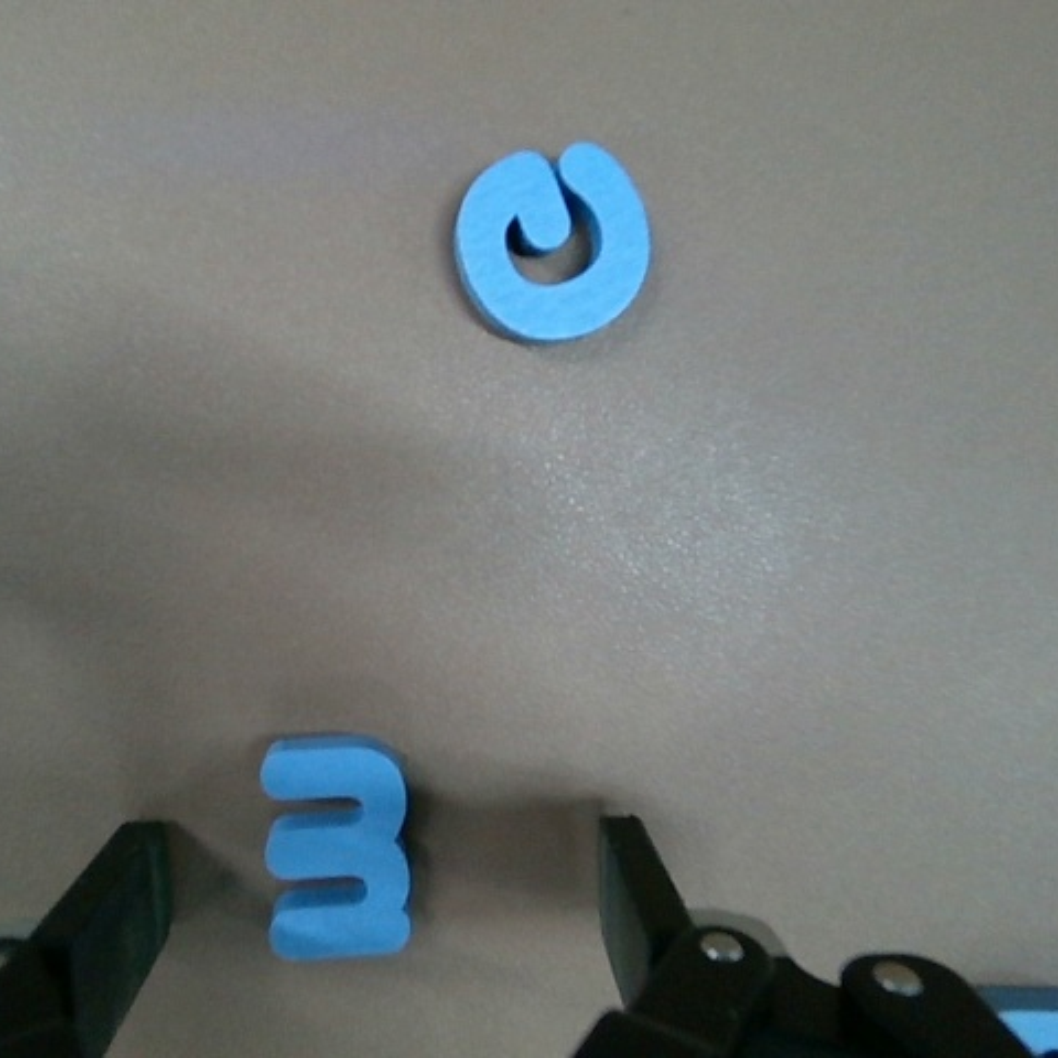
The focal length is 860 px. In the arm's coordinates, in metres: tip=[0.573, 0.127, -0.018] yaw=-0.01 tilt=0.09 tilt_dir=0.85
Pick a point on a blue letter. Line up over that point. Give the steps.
Blue letter: at (336, 880)
Where the gripper would land: (383, 842)
Error right in the image ≈ -0.009 m
Error up in the image ≈ 0.000 m
Image right, in the arm's axes = (cos(yaw), sin(yaw)) = (cos(-0.01), sin(-0.01)) = (1.000, -0.010)
Image up, in the arm's axes = (-sin(yaw), cos(yaw)) = (0.010, 1.000)
Move = error right * image right + error up * image up = -0.009 * (1.000, -0.010) + 0.000 * (0.010, 1.000) = (-0.009, 0.000) m
Target = tip + move = (0.573, 0.127) + (-0.009, 0.000) = (0.564, 0.127) m
Distance to move = sqrt((-0.009)^2 + 0.000^2) = 0.009 m
Lined up before moving (within 0.02 m)? 0.009 < 0.02, so yes
